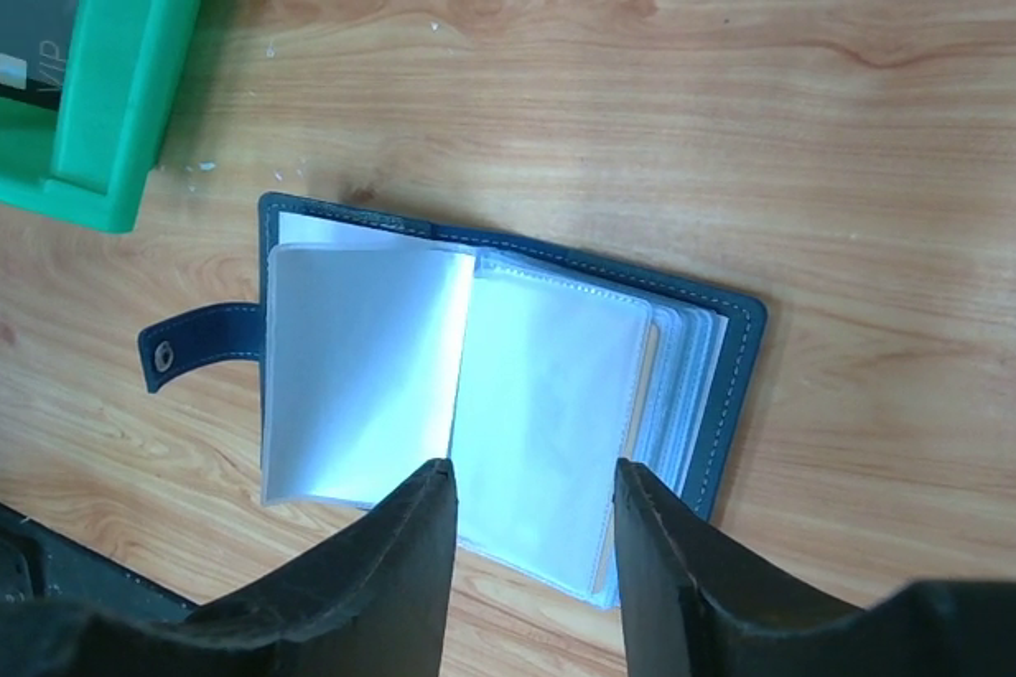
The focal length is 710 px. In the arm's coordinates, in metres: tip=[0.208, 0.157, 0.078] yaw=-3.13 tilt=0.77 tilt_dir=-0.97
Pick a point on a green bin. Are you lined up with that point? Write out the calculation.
Green bin: pixel (58, 163)
Where the gripper would land, going straight down: (614, 408)
Gap right in the image ~ -0.189 m
Gap up in the image ~ 0.071 m
Image right, in the arm's axes = (cos(yaw), sin(yaw)) = (cos(-3.13), sin(-3.13)) = (-1.000, -0.012)
Image up, in the arm's axes = (-sin(yaw), cos(yaw)) = (0.012, -1.000)
Move = gap right * image right + gap up * image up = -0.189 * (-1.000, -0.012) + 0.071 * (0.012, -1.000) = (0.190, -0.069) m
New position = tip + move = (0.208, 0.157) + (0.190, -0.069) = (0.398, 0.088) m
Length of the move = sqrt(0.190**2 + (-0.069)**2) = 0.202 m
Lined up (within 0.02 m)? 0.202 >= 0.02, so no
